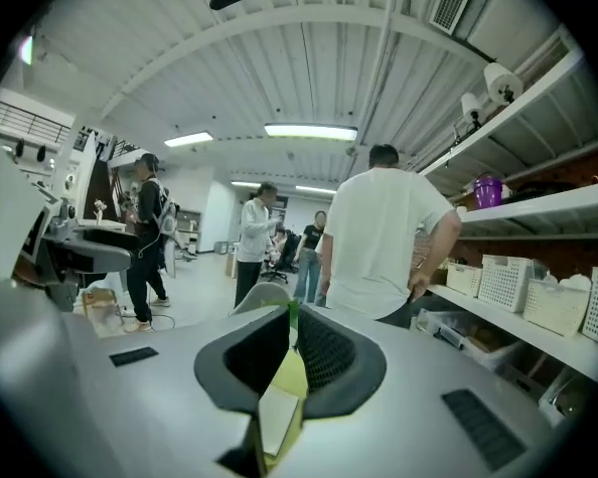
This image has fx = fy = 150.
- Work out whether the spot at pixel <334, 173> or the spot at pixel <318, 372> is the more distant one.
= spot at pixel <334, 173>
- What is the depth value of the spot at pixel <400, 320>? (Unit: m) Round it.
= 0.6
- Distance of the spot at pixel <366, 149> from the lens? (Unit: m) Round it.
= 2.4
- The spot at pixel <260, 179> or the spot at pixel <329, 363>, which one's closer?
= spot at pixel <329, 363>
